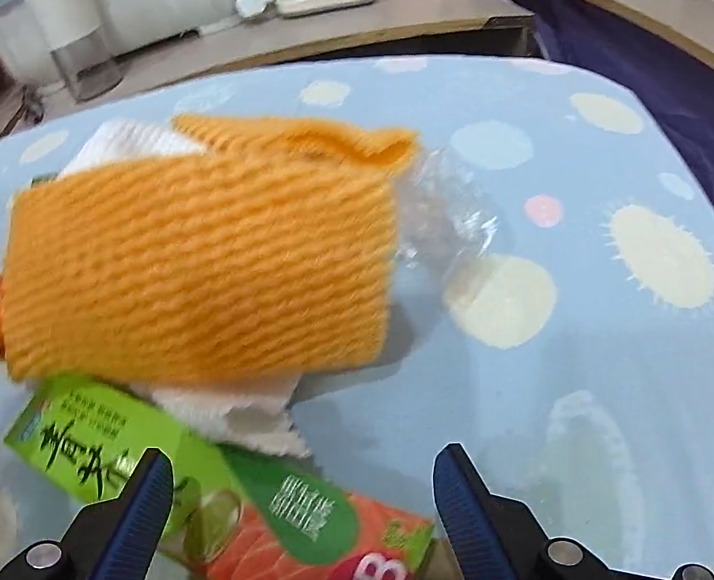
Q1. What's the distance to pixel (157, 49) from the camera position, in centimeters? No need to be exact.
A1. About 59 cm

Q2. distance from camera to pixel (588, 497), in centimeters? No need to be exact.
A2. About 14 cm

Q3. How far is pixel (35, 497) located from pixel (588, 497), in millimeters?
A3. About 201 mm

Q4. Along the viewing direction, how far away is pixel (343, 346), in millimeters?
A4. About 153 mm

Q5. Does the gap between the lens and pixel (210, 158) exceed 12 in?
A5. No

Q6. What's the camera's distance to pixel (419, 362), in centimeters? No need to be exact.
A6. About 18 cm

